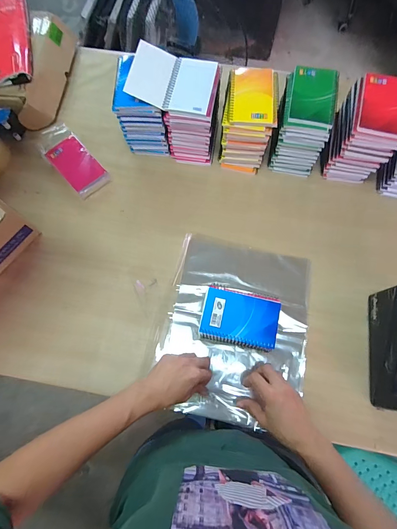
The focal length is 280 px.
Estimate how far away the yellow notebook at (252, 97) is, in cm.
56.5
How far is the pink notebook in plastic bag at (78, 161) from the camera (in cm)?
68.3
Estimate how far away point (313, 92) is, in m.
0.55
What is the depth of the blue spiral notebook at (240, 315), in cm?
50.7
